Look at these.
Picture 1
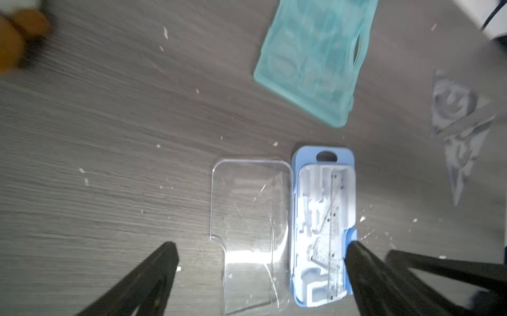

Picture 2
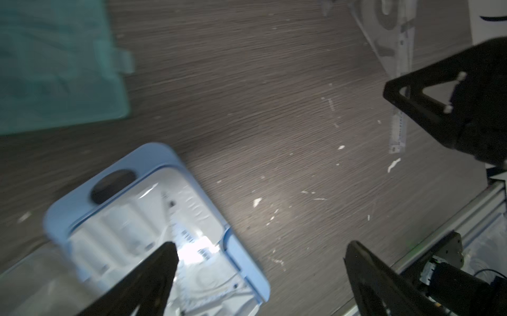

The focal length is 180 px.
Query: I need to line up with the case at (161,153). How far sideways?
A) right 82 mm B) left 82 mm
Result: B) left 82 mm
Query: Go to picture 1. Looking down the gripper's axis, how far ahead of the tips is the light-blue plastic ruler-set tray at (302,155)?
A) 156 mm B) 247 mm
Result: A) 156 mm
